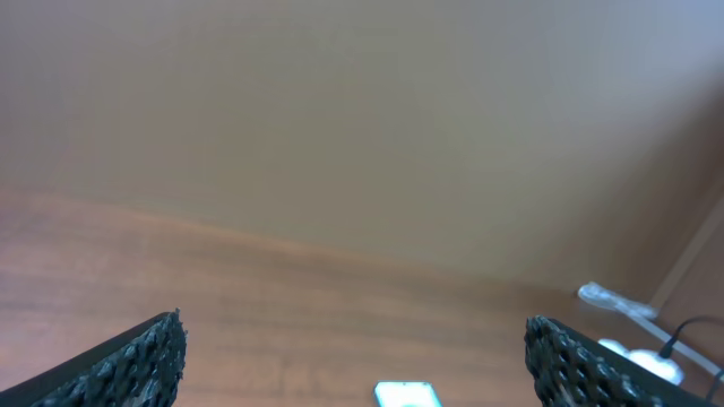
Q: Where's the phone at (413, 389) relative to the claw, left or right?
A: Right.
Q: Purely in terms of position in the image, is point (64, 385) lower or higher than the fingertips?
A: Lower.
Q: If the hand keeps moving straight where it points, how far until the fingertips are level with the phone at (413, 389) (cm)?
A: Approx. 20.0 centimetres.
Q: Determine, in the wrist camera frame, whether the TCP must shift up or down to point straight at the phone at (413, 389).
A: Down.
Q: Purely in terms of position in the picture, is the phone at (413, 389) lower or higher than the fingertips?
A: Lower.
